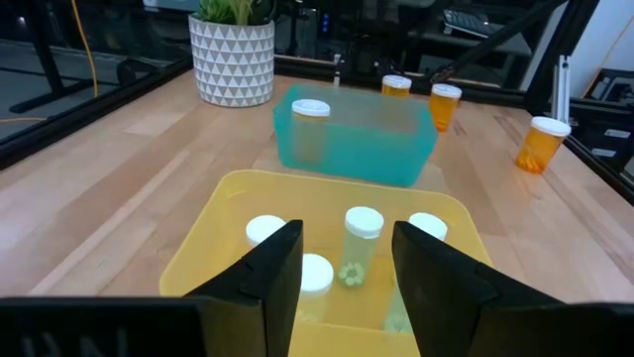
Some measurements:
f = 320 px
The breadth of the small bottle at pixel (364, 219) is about 2.2 cm.
